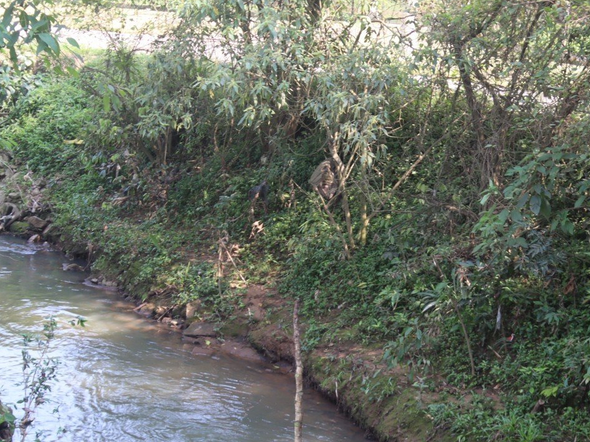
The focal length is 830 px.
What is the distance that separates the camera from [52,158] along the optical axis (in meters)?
16.6

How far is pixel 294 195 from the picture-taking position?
11.4 m

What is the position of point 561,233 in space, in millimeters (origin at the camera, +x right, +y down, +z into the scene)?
(2437, 119, 7507)

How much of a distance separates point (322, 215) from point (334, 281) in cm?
109

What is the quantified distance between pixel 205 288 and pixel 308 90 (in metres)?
2.84

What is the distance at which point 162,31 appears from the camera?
11.8m

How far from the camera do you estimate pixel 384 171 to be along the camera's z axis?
10345 millimetres

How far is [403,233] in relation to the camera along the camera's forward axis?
9330mm

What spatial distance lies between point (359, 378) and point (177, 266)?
424 centimetres

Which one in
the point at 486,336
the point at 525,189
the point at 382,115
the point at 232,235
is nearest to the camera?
the point at 525,189

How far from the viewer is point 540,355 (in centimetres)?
706

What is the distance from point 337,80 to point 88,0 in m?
4.10

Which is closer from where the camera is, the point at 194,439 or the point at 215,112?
the point at 194,439

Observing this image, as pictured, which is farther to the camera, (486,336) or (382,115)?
(382,115)

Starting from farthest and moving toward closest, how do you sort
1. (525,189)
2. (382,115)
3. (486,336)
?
(382,115), (486,336), (525,189)

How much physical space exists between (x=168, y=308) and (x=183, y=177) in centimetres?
343

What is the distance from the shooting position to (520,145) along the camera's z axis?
7.98 meters

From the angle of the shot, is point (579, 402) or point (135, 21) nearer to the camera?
point (579, 402)

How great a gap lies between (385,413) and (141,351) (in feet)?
10.9

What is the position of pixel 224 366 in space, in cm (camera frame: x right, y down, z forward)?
(-79, 165, 932)

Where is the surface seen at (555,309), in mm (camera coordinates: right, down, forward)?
(2329, 790, 7288)

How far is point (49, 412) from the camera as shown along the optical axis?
25.1ft

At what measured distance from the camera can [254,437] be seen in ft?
24.5
